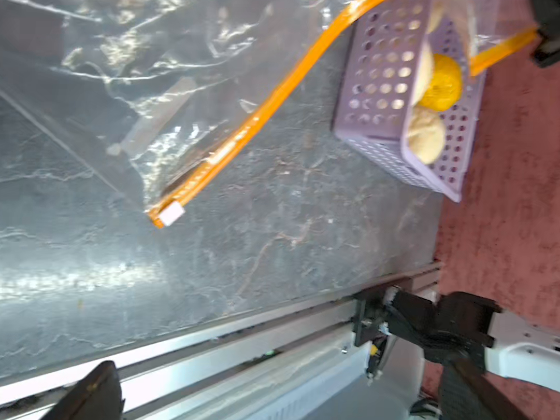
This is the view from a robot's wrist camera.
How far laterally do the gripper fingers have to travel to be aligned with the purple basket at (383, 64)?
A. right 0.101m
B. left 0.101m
A
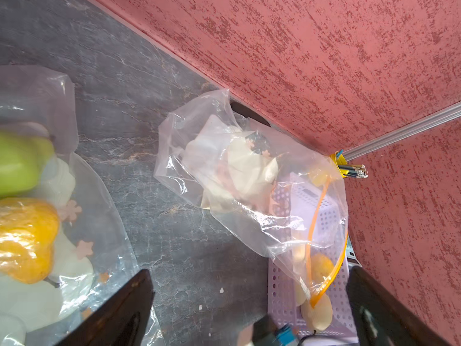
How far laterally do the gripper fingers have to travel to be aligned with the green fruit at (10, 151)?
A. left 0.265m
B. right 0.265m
A
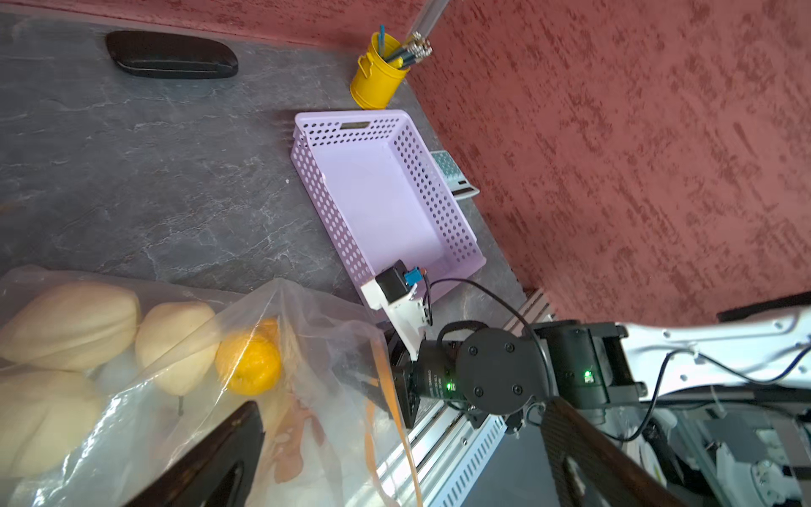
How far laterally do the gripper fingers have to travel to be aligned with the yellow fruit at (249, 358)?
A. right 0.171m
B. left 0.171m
B
